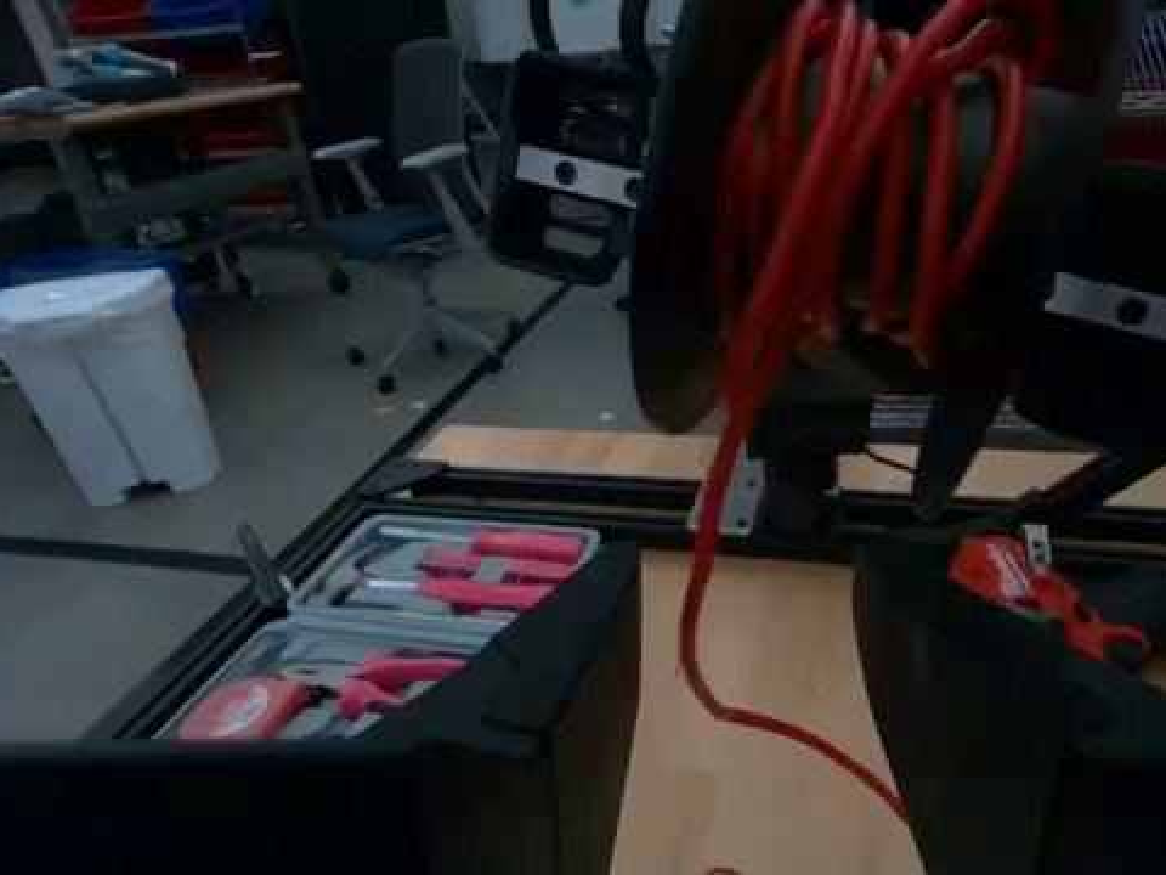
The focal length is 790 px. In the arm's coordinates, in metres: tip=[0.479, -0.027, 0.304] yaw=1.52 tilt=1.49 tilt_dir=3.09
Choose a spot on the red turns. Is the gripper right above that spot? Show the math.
Red turns: at (827, 183)
Where the gripper would land: (753, 581)
Offset right in the image ≈ 0.007 m
Offset up in the image ≈ -0.012 m (as if seen from straight overhead; perspective puts the point's pixel above the landing spot)
Image right, in the arm's axes = (cos(yaw), sin(yaw)) = (cos(1.52), sin(1.52)) = (0.051, 0.999)
Image up, in the arm's axes = (-sin(yaw), cos(yaw)) = (-0.999, 0.051)
Move = offset right × image right + offset up × image up = 0.007 × (0.051, 0.999) + (-0.012) × (-0.999, 0.051) = (0.012, 0.006) m
Goal = tip + move = (0.479, -0.027) + (0.012, 0.006) = (0.491, -0.021) m
Length of the move = √(0.012² + 0.006²) = 0.013 m
Lined up (within 0.02 m)? 0.013 < 0.02, so yes
